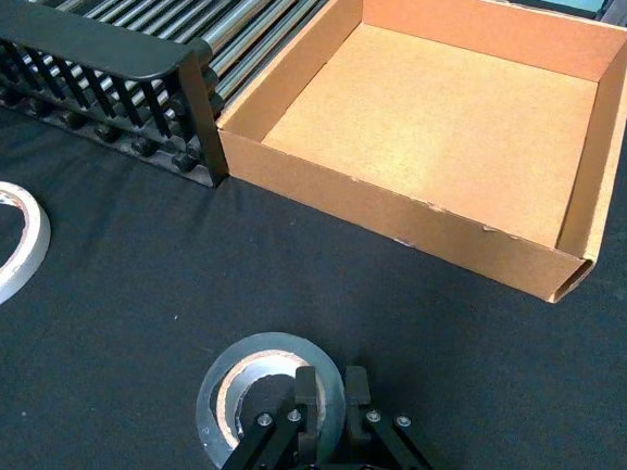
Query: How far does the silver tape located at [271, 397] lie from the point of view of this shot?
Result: approximately 19.0 centimetres
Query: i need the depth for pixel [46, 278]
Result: approximately 23.2 centimetres
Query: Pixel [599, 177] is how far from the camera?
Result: approximately 21.1 centimetres
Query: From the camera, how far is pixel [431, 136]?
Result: approximately 28.2 centimetres
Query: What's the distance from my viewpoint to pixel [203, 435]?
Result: approximately 17.3 centimetres
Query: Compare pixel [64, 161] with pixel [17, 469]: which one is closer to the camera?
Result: pixel [17, 469]
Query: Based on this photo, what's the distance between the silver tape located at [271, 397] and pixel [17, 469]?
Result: approximately 11.0 centimetres
